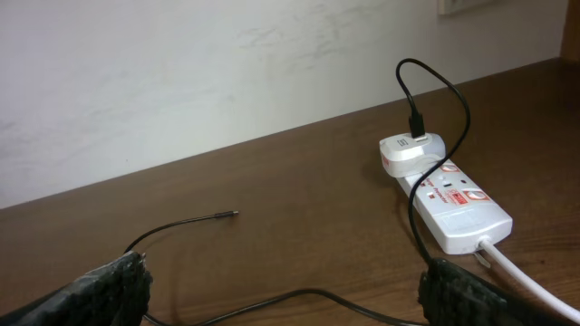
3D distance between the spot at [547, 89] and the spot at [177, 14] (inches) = 25.2
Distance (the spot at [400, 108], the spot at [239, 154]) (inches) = 12.9
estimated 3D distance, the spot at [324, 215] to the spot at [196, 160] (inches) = 14.0
